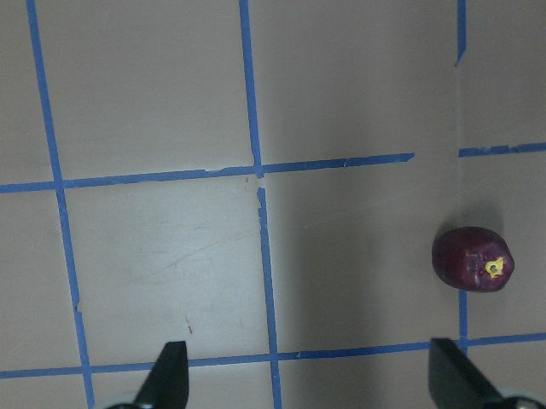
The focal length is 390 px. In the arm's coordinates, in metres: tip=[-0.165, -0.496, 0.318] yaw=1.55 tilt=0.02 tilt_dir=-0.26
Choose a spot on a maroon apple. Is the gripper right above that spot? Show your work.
Maroon apple: at (473, 260)
Spot straight below the gripper: (287, 219)
Gap right in the image ~ 0.195 m
Gap up in the image ~ -0.034 m
Image right, in the arm's axes = (cos(yaw), sin(yaw)) = (cos(1.55), sin(1.55)) = (0.021, 1.000)
Image up, in the arm's axes = (-sin(yaw), cos(yaw)) = (-1.000, 0.021)
Move = gap right * image right + gap up * image up = 0.195 * (0.021, 1.000) + (-0.034) * (-1.000, 0.021) = (0.038, 0.194) m
Goal = tip + move = (-0.165, -0.496) + (0.038, 0.194) = (-0.127, -0.302) m
Distance to move = sqrt(0.038**2 + 0.194**2) = 0.198 m
Lined up (within 0.02 m)? 0.198 >= 0.02, so no
